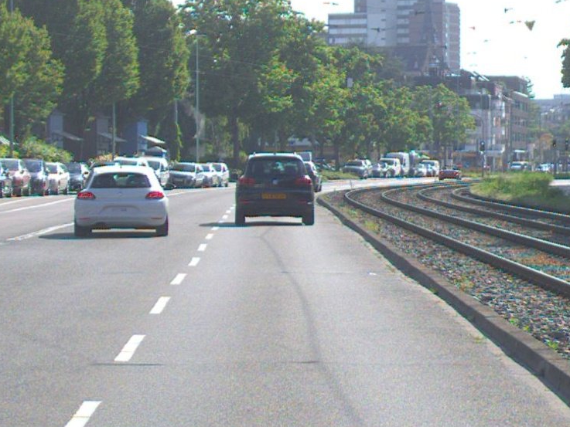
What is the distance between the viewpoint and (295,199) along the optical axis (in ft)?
195

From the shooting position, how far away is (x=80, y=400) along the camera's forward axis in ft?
53.9

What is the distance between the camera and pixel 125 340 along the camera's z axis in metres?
21.6

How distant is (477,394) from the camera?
16940 mm

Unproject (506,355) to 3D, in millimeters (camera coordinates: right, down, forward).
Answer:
(1704, 1087, 20343)

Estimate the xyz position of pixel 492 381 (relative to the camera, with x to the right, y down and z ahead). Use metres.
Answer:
(1.41, 1.13, 17.95)

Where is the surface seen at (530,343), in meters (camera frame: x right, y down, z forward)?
(1.97, 1.05, 21.30)

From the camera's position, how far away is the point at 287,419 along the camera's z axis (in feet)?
50.3

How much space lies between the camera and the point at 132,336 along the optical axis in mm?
21787

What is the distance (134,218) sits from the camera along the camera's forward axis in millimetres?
50087

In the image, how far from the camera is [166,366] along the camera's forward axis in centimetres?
1913

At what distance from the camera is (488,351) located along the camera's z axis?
810 inches
